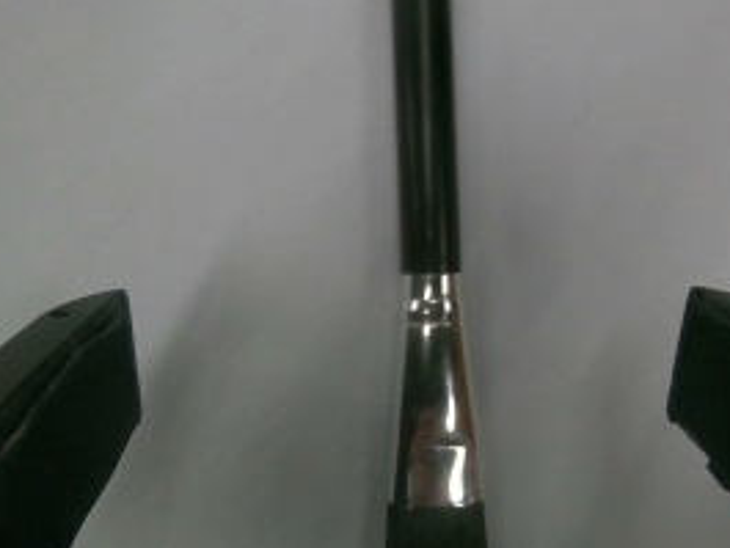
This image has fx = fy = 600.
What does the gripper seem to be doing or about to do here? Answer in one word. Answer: Grasping
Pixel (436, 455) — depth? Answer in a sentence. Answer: The depth is 11.7 centimeters.
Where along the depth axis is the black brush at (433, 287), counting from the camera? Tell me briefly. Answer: Maybe 11.8 centimeters.
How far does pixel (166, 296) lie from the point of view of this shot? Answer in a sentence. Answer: I'd estimate 12.2 centimeters.
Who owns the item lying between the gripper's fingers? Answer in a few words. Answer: Can't tell from the photo
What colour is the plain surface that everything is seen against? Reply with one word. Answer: Grey
